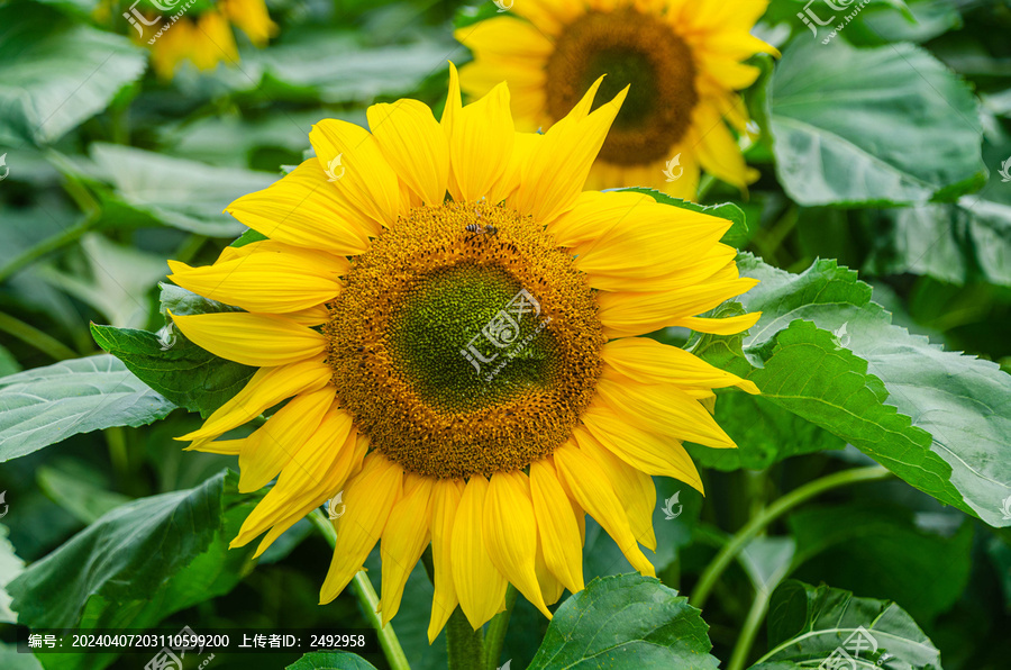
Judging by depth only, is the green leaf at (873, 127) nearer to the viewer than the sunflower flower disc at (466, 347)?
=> nope
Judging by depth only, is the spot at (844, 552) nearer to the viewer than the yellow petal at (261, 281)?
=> nope
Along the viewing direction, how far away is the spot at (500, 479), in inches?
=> ~19.0 in
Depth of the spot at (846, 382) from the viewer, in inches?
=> ~18.5 in
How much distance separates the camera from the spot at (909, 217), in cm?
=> ~75.5 cm
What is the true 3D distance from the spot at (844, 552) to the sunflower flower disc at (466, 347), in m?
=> ~0.394 m
